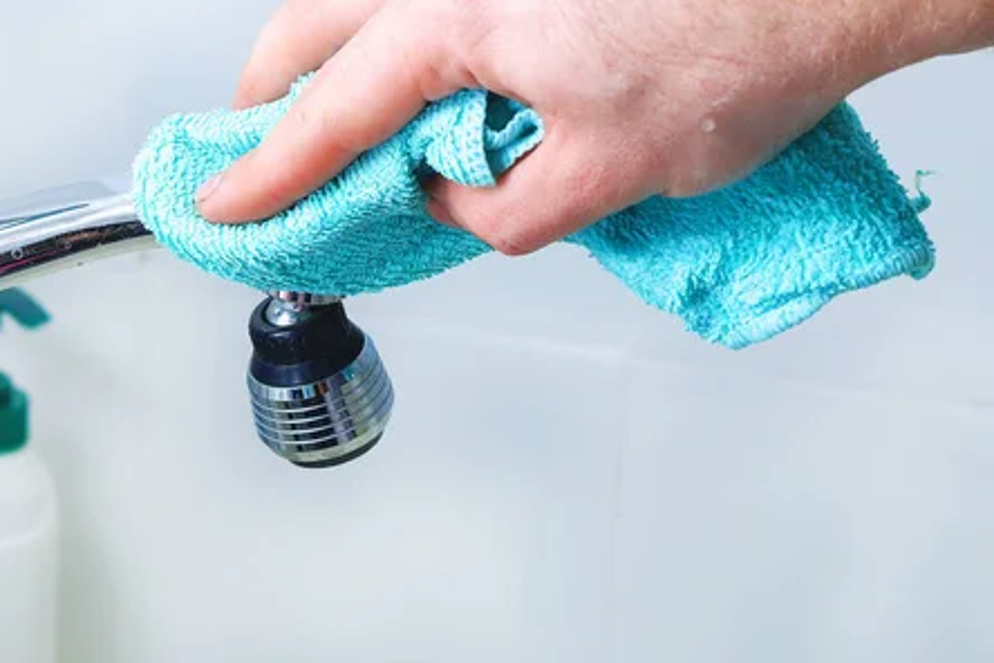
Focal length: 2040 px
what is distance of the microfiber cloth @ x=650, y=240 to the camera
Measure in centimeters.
61.5 centimetres
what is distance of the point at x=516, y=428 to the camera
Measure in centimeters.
95.5 centimetres
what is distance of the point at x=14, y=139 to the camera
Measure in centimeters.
102.1 centimetres
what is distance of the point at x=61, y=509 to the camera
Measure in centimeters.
106.3 centimetres
